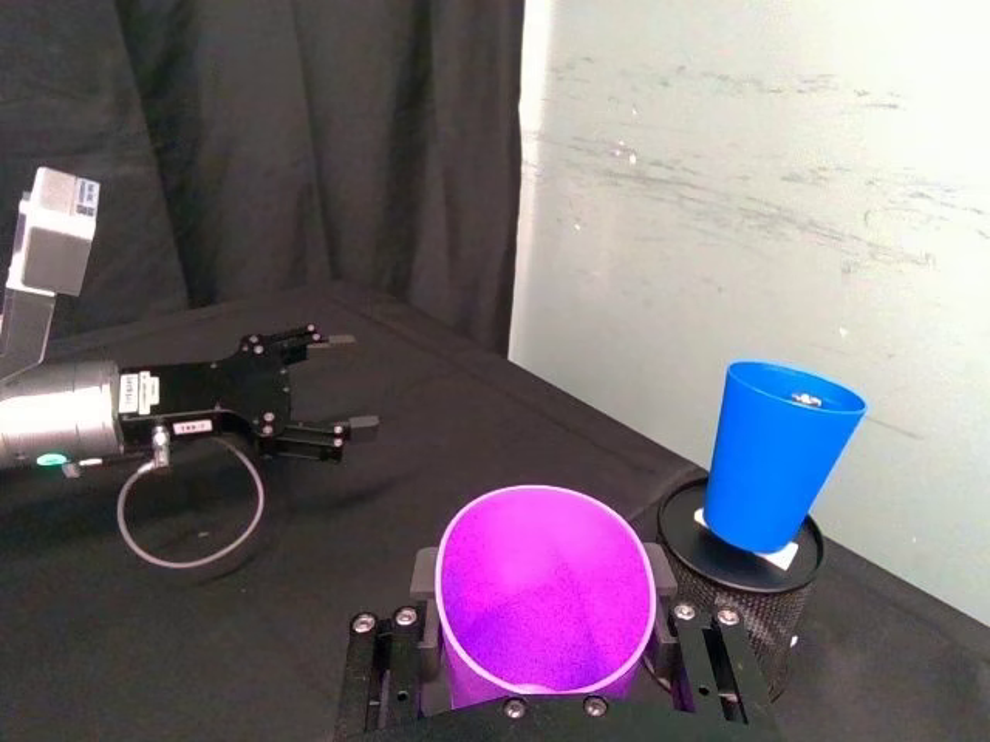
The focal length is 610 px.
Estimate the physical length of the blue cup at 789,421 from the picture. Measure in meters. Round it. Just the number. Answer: 0.09
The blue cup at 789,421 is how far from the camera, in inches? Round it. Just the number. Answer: 10
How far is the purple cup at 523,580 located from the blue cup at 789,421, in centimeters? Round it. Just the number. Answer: 16
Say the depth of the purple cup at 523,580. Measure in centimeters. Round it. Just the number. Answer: 17
